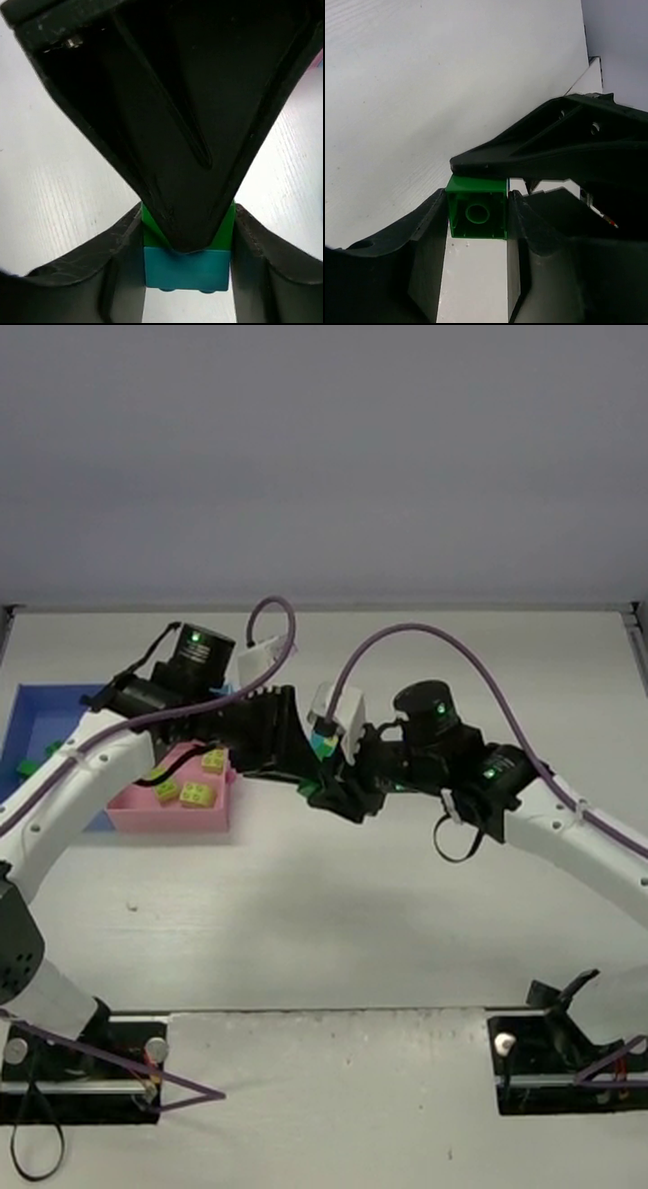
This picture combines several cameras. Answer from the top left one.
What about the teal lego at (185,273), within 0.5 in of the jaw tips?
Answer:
No
